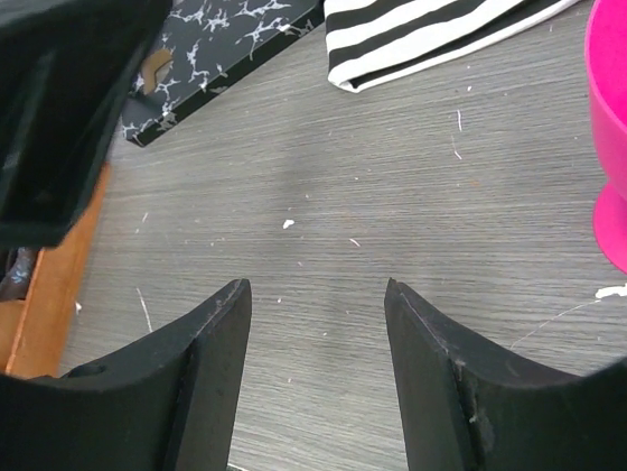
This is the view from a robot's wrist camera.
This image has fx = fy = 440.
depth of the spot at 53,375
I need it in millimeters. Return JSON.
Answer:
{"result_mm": 470}
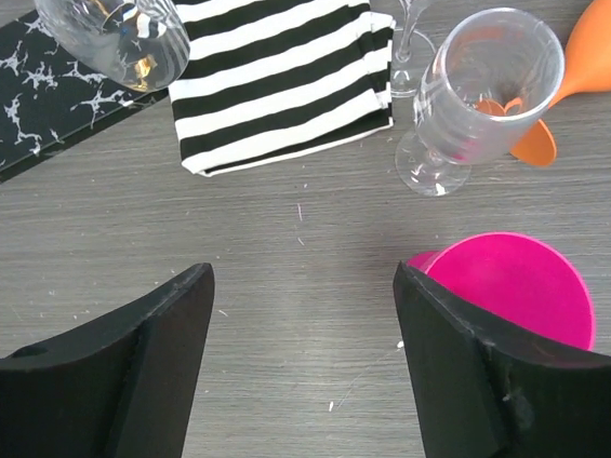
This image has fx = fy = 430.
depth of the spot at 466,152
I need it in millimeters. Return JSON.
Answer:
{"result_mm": 244}
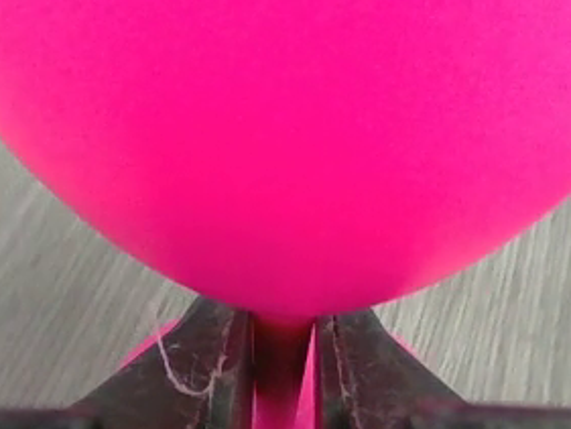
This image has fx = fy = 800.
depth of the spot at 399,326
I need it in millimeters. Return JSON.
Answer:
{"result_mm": 242}
